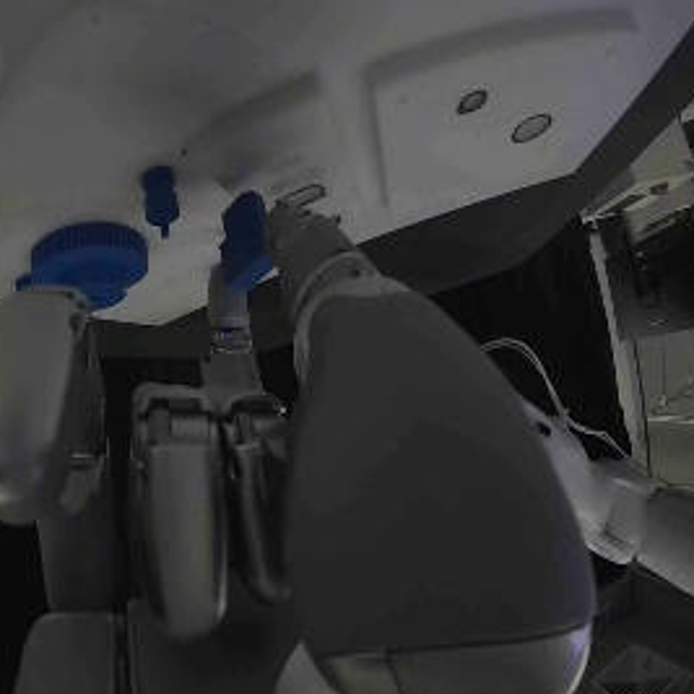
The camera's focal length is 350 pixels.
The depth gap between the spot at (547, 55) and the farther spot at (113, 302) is 6 cm.
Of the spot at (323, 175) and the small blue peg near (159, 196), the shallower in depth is the small blue peg near (159, 196).
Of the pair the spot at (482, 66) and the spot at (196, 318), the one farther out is the spot at (196, 318).
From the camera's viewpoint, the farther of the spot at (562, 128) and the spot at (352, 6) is the spot at (562, 128).
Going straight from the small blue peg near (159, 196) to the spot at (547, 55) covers 16 cm.
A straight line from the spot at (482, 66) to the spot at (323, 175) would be 8 cm long.
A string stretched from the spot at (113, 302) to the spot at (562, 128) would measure 26 cm.
